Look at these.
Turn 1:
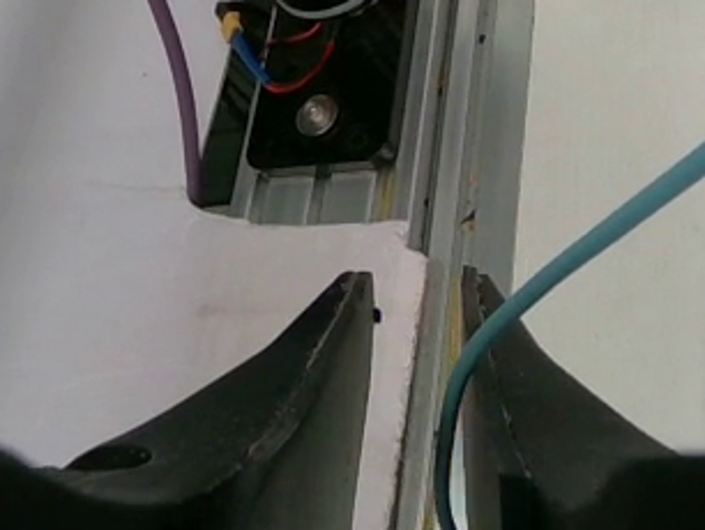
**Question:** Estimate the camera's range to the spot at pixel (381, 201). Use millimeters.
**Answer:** 375 mm

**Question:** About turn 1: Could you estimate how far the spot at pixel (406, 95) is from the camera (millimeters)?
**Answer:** 385 mm

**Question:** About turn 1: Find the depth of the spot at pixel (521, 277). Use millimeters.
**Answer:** 329 mm

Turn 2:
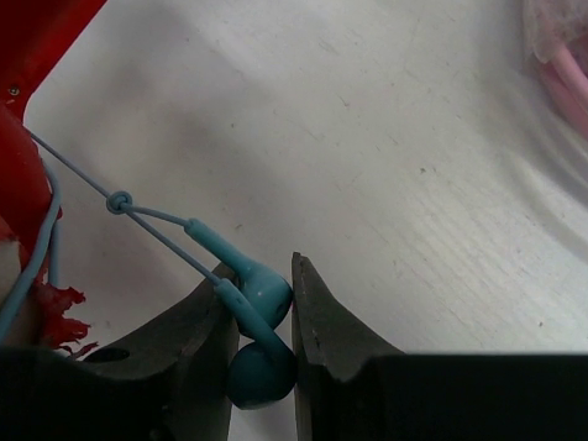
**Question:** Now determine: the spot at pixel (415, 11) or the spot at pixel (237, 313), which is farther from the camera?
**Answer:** The spot at pixel (415, 11)

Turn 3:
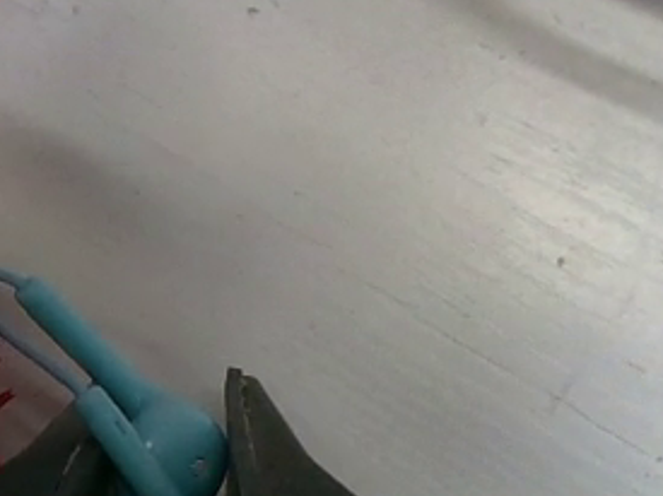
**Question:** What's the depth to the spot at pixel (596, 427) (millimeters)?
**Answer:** 146 mm

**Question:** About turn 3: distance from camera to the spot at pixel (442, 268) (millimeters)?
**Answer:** 152 mm

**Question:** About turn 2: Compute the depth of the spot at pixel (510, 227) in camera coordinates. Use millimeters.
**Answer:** 167 mm

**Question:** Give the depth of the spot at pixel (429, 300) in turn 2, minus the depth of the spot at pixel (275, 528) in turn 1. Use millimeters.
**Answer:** 75 mm

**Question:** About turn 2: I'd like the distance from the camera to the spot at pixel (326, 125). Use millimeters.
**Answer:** 186 mm

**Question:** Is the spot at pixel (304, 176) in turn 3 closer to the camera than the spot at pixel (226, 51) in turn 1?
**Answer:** Yes

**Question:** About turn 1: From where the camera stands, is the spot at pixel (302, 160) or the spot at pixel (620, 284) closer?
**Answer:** The spot at pixel (620, 284)

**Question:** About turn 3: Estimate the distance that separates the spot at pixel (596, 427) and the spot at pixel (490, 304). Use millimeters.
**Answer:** 24 mm

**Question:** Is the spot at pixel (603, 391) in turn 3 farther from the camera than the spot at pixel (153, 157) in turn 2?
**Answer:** No

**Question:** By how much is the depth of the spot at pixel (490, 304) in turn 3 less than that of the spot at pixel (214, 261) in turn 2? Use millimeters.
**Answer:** 37 mm

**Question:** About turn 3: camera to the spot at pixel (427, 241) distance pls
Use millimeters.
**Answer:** 153 mm

